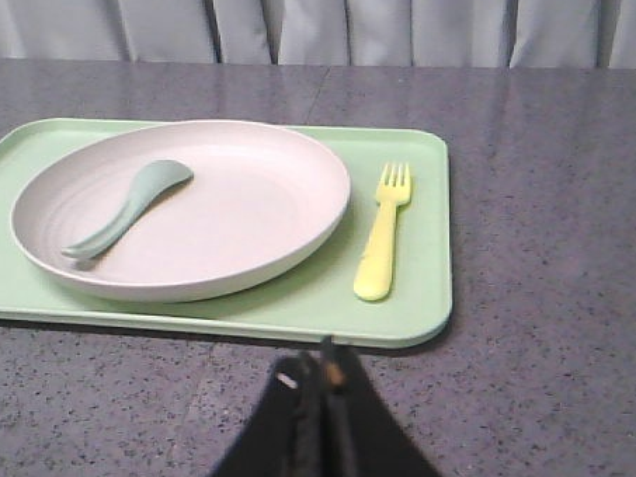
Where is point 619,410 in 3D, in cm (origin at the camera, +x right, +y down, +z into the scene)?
(14.4, 8.2, 33.9)

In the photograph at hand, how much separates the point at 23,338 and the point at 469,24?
1.815 feet

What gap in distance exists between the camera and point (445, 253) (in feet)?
1.442

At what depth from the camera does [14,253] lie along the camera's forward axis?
0.466 m

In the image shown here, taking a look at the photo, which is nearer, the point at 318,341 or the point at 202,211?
the point at 318,341

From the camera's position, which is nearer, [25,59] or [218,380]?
[218,380]

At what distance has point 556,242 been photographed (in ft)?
1.515

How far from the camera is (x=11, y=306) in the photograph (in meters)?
0.416

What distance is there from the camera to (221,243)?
0.470 m

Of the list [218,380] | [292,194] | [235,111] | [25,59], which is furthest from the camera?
[25,59]

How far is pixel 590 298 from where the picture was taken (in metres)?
0.411

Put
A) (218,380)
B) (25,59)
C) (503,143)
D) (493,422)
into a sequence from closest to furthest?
(493,422), (218,380), (503,143), (25,59)

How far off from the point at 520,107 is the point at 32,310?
466 millimetres

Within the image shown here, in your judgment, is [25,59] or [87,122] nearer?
[87,122]

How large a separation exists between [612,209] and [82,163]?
1.284 feet

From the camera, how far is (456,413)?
340 mm

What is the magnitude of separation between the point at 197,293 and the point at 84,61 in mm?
528

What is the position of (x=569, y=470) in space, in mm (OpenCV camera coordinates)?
(110, 102, 311)

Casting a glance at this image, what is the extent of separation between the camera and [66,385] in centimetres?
36.3

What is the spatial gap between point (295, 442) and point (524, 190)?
46.7 cm

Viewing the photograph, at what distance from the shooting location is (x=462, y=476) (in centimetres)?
30.9

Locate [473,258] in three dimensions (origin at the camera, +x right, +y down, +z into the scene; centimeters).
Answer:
(10.0, 1.3, 44.8)

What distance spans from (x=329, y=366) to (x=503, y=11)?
2.247 ft
